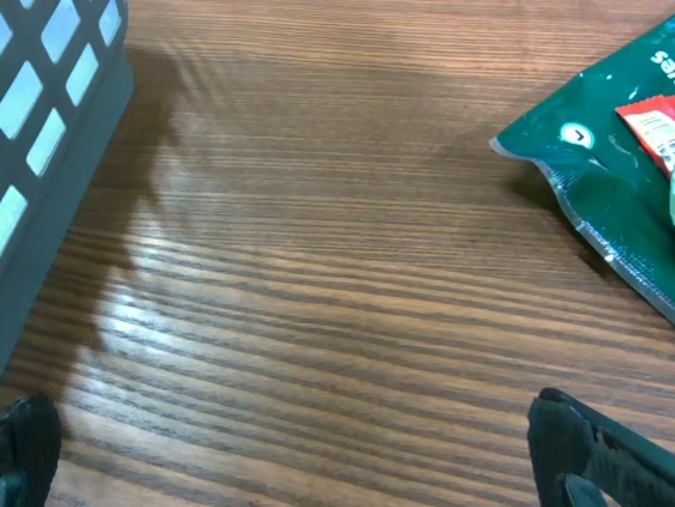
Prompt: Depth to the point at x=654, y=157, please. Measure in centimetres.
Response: roughly 21.3 centimetres

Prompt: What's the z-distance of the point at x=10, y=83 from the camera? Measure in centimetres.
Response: roughly 13.9 centimetres

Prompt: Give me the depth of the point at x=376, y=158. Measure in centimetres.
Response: roughly 23.0 centimetres

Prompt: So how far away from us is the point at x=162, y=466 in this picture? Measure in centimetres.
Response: roughly 16.6 centimetres

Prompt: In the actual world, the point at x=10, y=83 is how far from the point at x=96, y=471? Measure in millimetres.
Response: roughly 141 millimetres

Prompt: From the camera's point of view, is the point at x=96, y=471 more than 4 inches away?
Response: yes

